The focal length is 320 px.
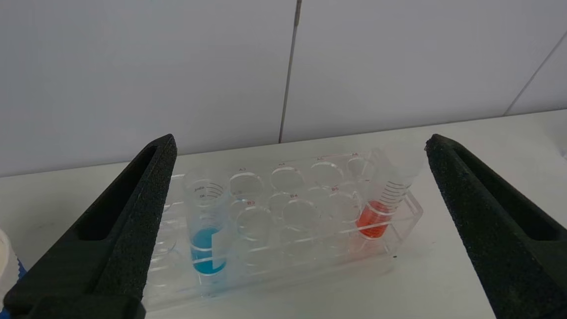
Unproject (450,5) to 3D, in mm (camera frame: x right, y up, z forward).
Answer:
(186, 172, 352)

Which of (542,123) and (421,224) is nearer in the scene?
(421,224)

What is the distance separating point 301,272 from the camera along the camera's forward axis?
0.305 m

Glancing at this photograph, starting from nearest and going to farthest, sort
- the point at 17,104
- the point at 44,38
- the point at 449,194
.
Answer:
the point at 449,194, the point at 44,38, the point at 17,104

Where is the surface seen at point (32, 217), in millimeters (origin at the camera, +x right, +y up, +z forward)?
(-247, -57, 305)

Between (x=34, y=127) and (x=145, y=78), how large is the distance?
0.120 m

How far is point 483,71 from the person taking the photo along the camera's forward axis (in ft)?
1.466

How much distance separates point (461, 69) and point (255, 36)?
0.296m

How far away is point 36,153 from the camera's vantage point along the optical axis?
0.320 meters

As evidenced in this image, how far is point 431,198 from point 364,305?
0.170 meters

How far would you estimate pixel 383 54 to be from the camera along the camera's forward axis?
0.369 meters

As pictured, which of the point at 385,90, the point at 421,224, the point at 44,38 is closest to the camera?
the point at 44,38

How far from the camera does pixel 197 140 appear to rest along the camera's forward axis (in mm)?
370

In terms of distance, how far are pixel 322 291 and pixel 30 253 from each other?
26.9 centimetres

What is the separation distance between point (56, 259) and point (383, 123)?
1.455ft

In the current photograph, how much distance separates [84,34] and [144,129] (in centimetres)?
10.9

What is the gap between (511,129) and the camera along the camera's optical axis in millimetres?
501

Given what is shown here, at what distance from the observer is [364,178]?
0.299m

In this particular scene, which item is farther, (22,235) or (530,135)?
(530,135)

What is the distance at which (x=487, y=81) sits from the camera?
465mm

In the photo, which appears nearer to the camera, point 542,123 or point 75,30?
point 75,30

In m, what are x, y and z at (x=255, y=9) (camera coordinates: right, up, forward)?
(-0.026, 0.137, 0.286)

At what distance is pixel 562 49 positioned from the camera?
18.32 inches
